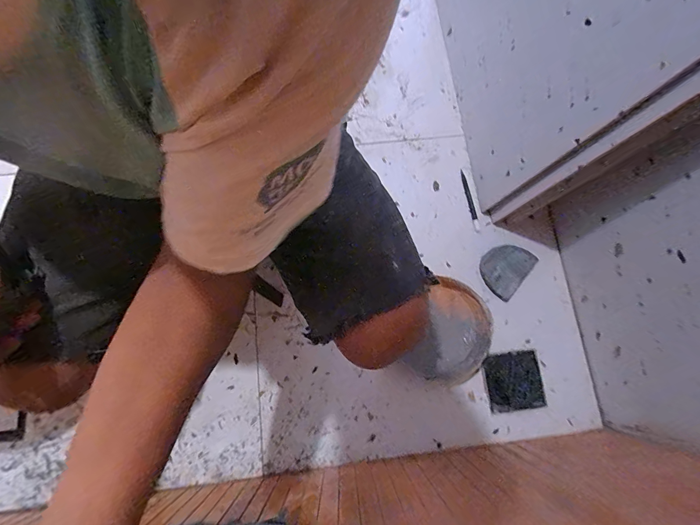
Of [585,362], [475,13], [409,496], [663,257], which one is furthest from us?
[475,13]

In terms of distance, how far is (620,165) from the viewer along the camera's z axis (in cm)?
53.6

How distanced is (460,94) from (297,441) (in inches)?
32.85

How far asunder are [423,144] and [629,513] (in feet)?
2.476

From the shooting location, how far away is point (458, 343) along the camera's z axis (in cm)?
66.6

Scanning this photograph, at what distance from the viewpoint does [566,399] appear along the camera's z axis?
66.8 cm

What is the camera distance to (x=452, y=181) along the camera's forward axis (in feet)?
2.549

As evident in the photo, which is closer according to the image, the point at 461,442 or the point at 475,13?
the point at 461,442

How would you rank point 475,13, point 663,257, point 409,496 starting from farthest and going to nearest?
point 475,13 → point 409,496 → point 663,257

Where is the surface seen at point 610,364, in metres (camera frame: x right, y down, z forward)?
(0.464, 0.182, 0.622)

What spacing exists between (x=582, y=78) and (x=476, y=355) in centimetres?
48.1

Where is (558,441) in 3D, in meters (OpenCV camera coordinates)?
(0.382, 0.328, 0.641)

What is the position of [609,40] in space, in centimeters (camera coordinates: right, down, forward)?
(36.6, -31.4, 49.4)

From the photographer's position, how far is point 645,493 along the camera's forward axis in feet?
1.758

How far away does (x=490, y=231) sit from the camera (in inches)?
29.42

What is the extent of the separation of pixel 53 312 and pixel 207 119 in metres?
0.356

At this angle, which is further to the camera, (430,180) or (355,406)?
(430,180)

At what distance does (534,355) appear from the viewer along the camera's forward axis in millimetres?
686

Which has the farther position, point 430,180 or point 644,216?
point 430,180

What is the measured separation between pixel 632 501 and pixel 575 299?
34.1 cm

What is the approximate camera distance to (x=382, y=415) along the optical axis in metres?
0.650

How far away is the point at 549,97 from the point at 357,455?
70.4cm

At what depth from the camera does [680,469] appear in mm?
505
